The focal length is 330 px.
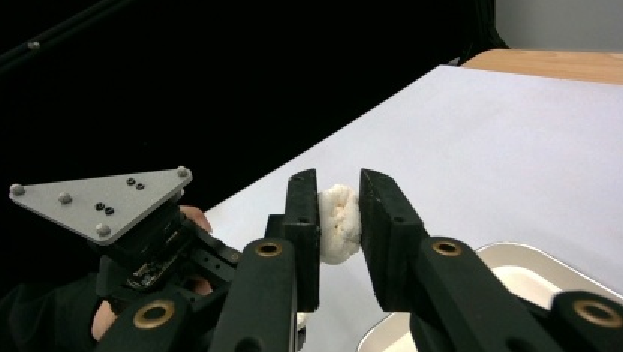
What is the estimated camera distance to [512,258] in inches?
8.98

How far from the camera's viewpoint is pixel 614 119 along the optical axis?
0.299m

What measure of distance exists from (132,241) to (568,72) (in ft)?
1.672

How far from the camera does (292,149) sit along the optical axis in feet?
4.078

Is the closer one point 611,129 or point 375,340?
point 375,340

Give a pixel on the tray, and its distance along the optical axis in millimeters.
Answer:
(511,259), 229 millimeters

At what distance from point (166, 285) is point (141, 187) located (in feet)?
0.218

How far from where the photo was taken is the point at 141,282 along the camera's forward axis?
20.2cm

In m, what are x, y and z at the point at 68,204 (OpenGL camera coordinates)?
(-0.135, -0.016, -0.178)

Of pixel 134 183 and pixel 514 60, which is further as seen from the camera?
pixel 514 60

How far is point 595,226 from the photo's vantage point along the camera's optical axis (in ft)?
0.756

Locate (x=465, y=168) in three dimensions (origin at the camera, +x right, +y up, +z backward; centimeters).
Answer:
(15.9, 0.8, -33.6)

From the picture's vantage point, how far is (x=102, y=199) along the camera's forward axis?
0.181 meters

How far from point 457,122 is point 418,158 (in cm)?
7.6

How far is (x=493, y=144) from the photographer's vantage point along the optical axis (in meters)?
0.347

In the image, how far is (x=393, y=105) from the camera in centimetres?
52.6

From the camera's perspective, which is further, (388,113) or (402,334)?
(388,113)

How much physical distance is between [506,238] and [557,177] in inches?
3.10
